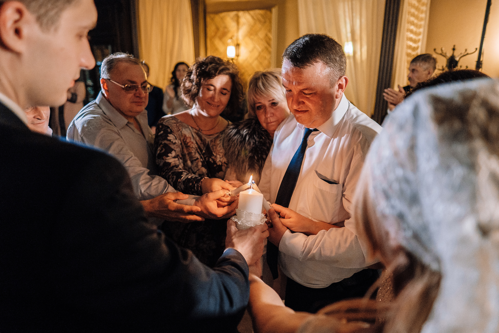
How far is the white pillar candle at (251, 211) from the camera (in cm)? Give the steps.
Endpoints: (248, 189), (248, 228)
Physical size ~ 10.7 cm
Size in the image = 228 - 189 = 39 px
Focal length ~ 330 px
Depth = focal length * physical size / size in the image = 330 * 10.7 / 39 = 90.5 cm
